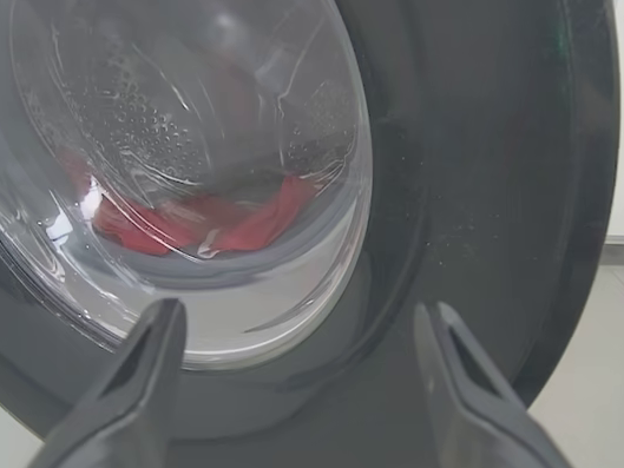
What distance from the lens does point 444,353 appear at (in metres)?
0.09

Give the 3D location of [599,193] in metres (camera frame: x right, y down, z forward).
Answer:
(0.094, -0.013, 0.187)

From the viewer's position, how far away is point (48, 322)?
0.42 metres

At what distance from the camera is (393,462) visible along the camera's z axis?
0.878 feet

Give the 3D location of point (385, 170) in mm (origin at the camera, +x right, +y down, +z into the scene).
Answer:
(30, -25, 233)

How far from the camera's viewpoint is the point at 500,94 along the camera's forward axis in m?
0.19

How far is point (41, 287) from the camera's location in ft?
1.40

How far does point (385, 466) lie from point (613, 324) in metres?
0.87

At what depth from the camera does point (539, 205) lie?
0.647 ft

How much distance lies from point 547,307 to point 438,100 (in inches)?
3.31

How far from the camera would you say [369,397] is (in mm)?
267

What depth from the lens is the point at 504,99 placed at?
192 millimetres

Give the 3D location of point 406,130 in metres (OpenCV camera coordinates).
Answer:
(0.036, -0.039, 0.221)

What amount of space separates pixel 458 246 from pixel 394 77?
69 mm

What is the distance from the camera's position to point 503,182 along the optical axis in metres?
0.20
